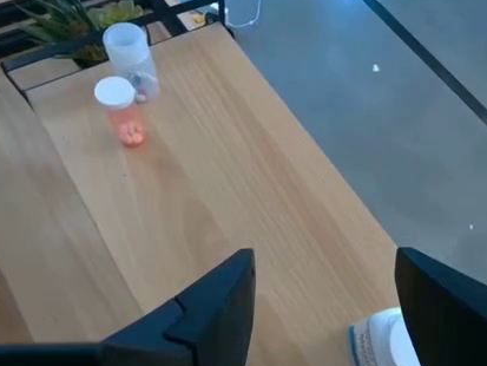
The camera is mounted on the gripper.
The white jar at <383, 352> is the destination. Which way should the white bottle at <124, 38> be pushed: left or right?
right
Imagine sliding the pale round cap at <113, 90> to where the white jar at <383, 352> is: how far left/right, up/down and forward/back does it go, by the camera's axes? Answer in cm. A rough figure will do.
right: 18, down: 17, back: 6
In image coordinates, must the white jar at <383, 352> move up or down to reach the white bottle at <124, 38>?
up
Can you tell me whether moving the gripper 30 cm forward would leave its fingertips short of the white bottle at <124, 38>? (Y/N)
N
